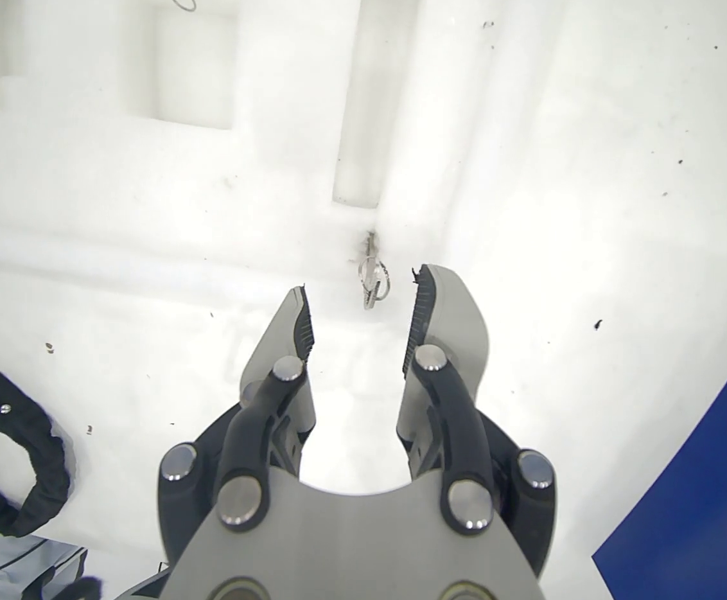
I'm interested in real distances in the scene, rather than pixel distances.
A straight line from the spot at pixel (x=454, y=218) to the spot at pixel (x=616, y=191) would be 10 centimeters long.
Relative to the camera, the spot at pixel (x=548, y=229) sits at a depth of 18 centimeters.
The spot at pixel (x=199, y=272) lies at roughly 19 centimeters from the camera.
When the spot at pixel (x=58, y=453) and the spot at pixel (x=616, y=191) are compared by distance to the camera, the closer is the spot at pixel (x=616, y=191).
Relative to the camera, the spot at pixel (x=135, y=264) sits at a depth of 19 centimeters.
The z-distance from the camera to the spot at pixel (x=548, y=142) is 16 centimeters.
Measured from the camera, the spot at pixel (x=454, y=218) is 18 centimeters away.
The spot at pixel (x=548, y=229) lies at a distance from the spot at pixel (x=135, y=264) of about 25 centimeters.
